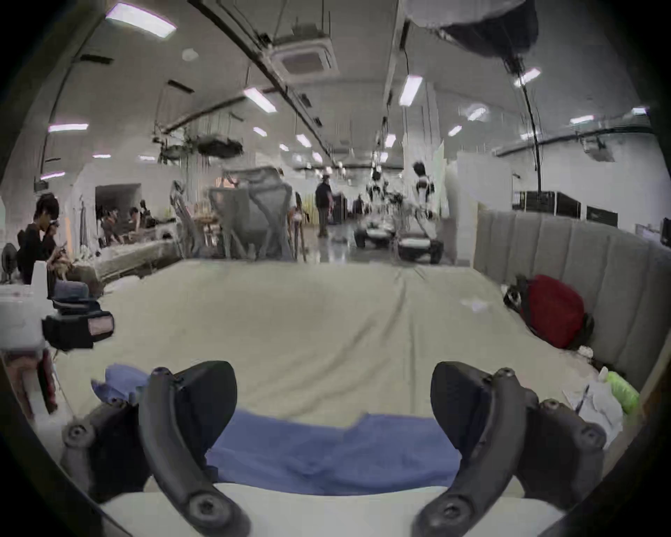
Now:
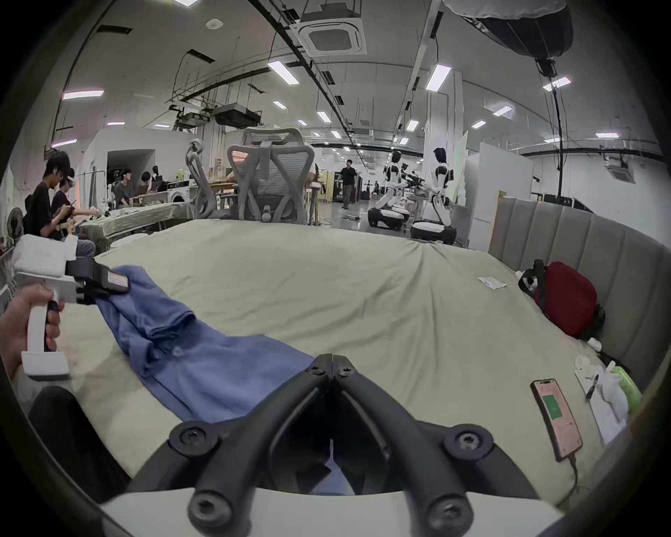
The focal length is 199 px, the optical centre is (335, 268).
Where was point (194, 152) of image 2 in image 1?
[178, 191]
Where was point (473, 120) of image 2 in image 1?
[449, 127]
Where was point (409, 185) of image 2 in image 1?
[392, 202]
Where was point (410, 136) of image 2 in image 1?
[390, 151]
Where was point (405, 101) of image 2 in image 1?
[381, 117]
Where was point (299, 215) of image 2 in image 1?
[284, 250]
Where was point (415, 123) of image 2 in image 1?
[393, 138]
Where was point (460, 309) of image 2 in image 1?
[441, 342]
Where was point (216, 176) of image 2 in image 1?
[201, 212]
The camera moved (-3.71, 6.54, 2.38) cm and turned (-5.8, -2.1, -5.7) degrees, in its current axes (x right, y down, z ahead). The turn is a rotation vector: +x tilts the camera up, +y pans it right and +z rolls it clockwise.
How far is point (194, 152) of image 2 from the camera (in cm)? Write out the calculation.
Match in image 1: (178, 191)
Lens distortion: too large to triangulate
Estimated depth: about 115.9 cm
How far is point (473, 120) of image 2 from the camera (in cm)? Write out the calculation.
Match in image 1: (449, 127)
Lens distortion: too large to triangulate
Estimated depth: about 423.1 cm
